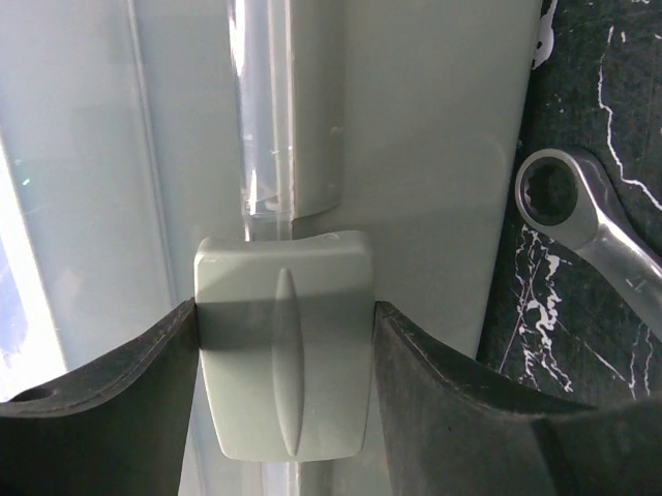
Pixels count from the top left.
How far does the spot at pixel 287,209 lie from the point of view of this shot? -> The depth is 0.139 metres.
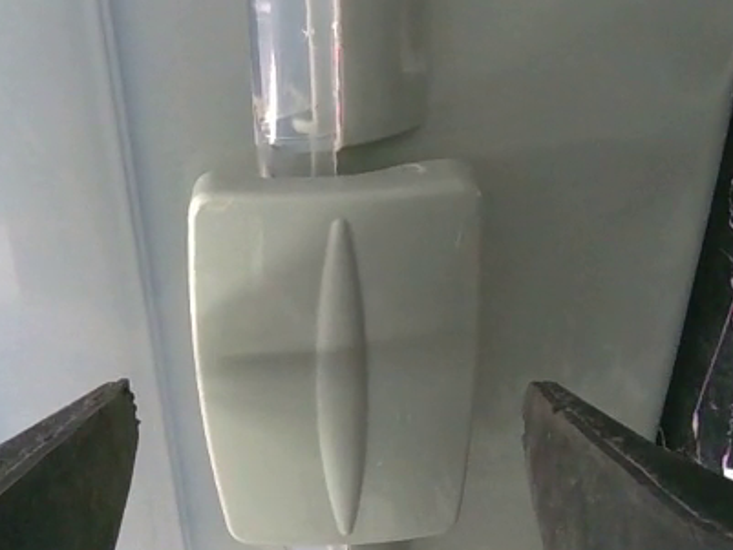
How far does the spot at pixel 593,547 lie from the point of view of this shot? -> The depth is 0.108 metres.
